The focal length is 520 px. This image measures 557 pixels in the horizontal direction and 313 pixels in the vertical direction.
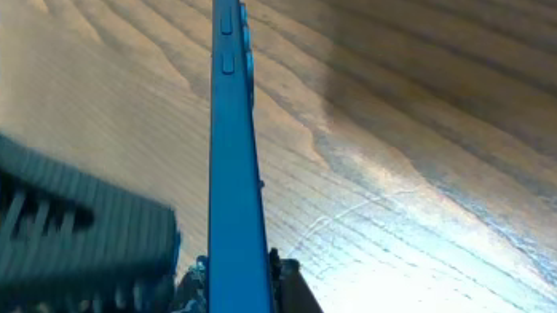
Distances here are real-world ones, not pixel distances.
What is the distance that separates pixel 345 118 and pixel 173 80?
10.6cm

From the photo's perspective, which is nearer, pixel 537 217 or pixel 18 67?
pixel 537 217

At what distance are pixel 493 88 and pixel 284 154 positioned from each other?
89 millimetres

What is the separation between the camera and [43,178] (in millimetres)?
90

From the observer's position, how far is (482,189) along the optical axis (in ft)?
0.607

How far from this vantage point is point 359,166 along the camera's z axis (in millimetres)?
211

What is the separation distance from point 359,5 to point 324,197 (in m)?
0.080

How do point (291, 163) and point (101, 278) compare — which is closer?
point (101, 278)

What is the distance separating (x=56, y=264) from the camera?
0.081m

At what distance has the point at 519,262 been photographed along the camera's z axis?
178 millimetres

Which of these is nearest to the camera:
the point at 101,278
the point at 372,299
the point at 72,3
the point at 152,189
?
the point at 101,278

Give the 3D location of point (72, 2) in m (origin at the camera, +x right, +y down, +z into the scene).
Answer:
(-0.140, -0.104, 0.334)

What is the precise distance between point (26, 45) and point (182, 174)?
0.637 ft

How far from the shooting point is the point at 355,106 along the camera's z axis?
213 mm

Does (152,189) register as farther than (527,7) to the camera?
Yes

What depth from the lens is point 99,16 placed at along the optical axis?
12.40 inches

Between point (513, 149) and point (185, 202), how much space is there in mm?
153

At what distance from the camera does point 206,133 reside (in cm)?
25.8

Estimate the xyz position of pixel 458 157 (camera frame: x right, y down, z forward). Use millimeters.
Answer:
(63, 0, 190)

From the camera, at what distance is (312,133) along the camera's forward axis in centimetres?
22.4

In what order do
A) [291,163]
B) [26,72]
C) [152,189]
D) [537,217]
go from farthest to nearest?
[26,72] → [152,189] → [291,163] → [537,217]

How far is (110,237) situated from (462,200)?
137 millimetres

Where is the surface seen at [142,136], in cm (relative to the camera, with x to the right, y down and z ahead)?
(-7.7, -1.1, 28.8)
